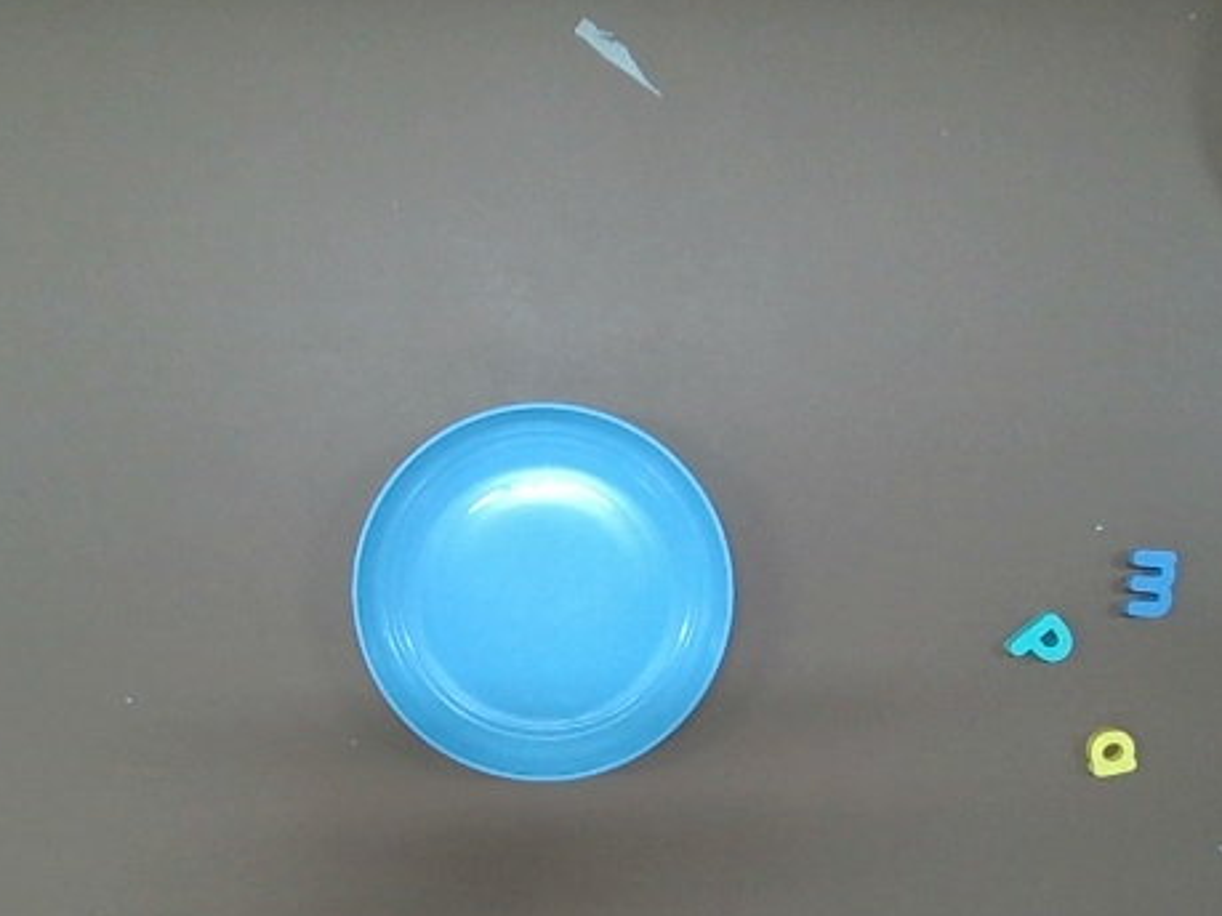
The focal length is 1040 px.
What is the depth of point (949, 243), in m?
0.538
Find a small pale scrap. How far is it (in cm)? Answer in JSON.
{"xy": [603, 43], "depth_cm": 52.5}
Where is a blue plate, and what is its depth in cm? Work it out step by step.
Pixel: (544, 563)
Opposite edges: (355, 592), (730, 592)
Apparent size = 730 - 355 = 375 px
True size ~ 19.6 cm
Distance from the camera = focal length * true size / apparent size = 1040 * 19.6 / 375 = 54.4 cm
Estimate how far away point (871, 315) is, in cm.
54.2
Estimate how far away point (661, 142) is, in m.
0.531
